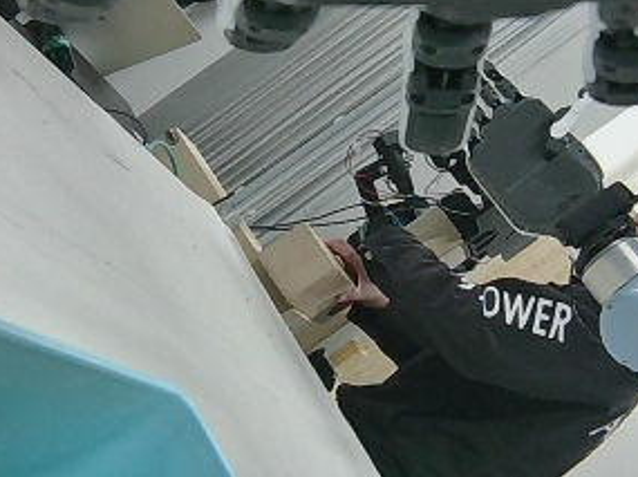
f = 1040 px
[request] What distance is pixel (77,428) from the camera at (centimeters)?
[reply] 30.6 centimeters
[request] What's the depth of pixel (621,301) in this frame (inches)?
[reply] 29.0 inches
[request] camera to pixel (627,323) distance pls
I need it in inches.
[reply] 29.1 inches
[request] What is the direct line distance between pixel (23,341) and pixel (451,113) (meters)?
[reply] 0.119 meters
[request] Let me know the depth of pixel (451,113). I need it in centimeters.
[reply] 24.2 centimeters
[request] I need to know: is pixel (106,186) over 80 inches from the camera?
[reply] no
